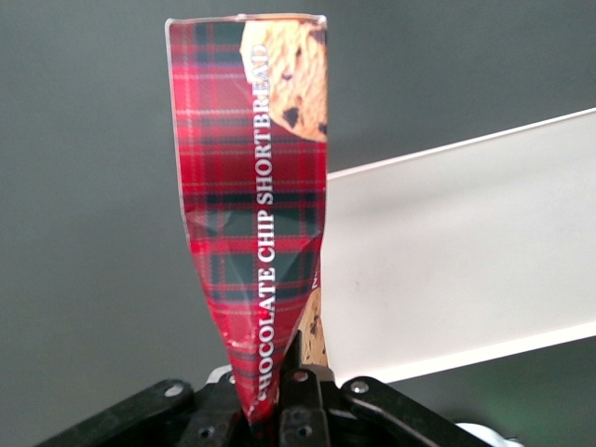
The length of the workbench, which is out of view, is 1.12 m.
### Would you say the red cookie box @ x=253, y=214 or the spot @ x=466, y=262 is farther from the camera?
spot @ x=466, y=262

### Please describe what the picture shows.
The picture shows a black gripper at the bottom of the view with a red tartan package of chocolate chip shortbread upright at its jaws, in front of a grey surface and a large white object.

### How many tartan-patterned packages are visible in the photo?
There is one tartan-patterned package visible.

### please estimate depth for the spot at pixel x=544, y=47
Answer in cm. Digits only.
34.2

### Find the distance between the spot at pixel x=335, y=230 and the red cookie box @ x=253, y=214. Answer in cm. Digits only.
30.5

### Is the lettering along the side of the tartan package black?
No, the lettering is white.

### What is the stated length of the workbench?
The stated length of the workbench is 1.12 m.

